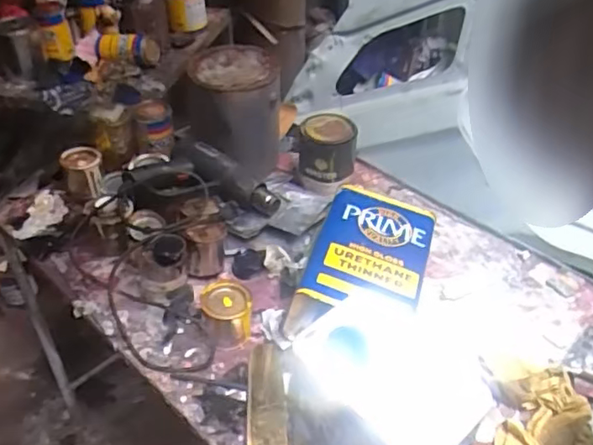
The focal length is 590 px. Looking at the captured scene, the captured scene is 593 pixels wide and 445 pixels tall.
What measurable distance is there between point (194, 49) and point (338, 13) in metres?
0.532

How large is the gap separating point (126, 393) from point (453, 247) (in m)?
1.028

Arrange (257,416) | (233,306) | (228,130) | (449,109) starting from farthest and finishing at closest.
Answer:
(449,109) > (228,130) > (233,306) > (257,416)

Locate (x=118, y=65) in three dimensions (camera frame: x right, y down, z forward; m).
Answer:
(-0.444, -0.389, 1.464)

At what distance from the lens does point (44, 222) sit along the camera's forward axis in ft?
3.512

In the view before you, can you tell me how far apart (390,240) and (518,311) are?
0.774 feet

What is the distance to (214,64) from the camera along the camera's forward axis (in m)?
1.090

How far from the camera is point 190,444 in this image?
142.9 cm

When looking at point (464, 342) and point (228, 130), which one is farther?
point (228, 130)

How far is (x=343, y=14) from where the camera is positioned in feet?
6.006

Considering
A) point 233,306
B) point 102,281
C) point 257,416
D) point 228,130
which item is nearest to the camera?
point 257,416

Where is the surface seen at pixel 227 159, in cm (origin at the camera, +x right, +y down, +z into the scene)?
(-12.4, -11.2, 105.3)

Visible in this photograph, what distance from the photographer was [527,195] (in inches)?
79.26

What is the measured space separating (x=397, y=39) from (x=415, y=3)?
0.352 ft

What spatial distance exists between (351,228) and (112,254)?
0.436m

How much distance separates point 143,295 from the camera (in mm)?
926

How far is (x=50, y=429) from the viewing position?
5.008 feet

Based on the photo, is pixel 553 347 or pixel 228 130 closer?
pixel 553 347

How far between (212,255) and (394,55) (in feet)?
3.540

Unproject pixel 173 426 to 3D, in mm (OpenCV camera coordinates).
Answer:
(-306, 509, 1466)

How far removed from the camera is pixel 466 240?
1027 millimetres

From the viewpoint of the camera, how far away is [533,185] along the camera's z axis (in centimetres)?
198.8

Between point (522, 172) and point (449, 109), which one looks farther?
point (522, 172)
